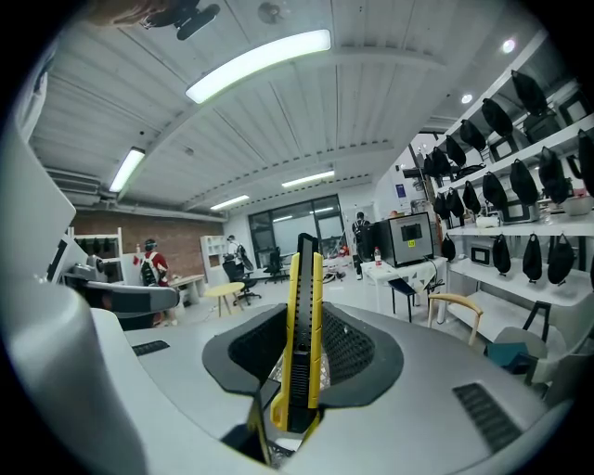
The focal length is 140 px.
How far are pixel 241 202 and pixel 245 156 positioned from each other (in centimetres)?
251.1

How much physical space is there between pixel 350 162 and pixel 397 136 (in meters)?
1.232

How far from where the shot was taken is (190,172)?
2.148 meters

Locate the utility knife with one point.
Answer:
(303, 315)

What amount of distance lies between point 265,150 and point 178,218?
3.303 m

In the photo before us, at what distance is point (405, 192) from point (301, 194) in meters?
3.409

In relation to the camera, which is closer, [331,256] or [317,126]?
[317,126]

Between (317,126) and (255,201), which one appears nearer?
(317,126)

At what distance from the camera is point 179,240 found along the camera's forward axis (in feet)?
10.574

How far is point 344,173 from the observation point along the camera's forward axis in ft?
12.004

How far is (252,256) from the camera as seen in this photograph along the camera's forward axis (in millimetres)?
4858

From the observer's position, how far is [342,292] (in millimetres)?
2562

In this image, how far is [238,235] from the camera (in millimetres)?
4886

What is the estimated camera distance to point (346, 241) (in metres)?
4.328

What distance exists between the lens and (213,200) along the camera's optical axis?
375.4cm

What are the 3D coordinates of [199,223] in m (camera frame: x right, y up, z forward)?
(-3.397, 0.446, 3.974)

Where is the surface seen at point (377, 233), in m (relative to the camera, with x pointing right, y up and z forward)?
(0.848, 0.039, 1.494)
